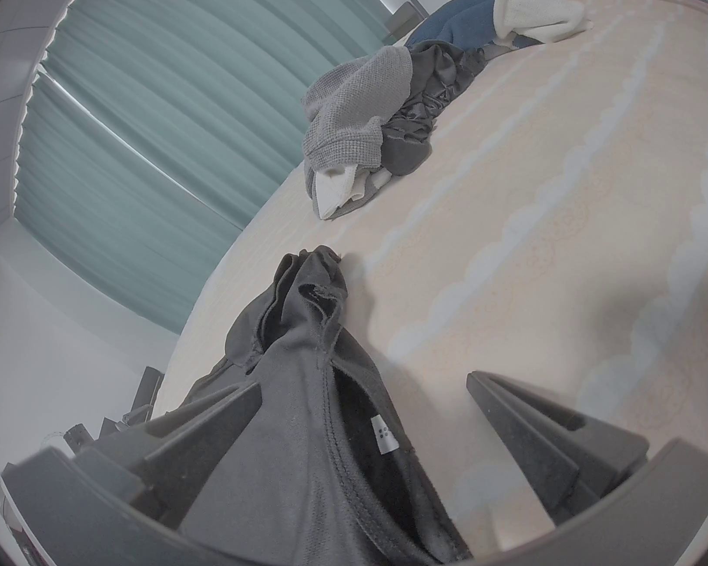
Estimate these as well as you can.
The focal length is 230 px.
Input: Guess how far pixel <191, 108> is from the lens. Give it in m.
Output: 0.935 meters.
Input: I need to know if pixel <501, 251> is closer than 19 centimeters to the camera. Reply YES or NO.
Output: YES.
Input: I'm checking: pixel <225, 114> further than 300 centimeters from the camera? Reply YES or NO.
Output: NO.
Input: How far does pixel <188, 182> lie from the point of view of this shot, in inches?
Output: 47.9 inches.
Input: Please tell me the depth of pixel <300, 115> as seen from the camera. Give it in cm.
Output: 111.4 centimeters.
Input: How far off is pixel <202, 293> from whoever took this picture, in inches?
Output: 47.5 inches.
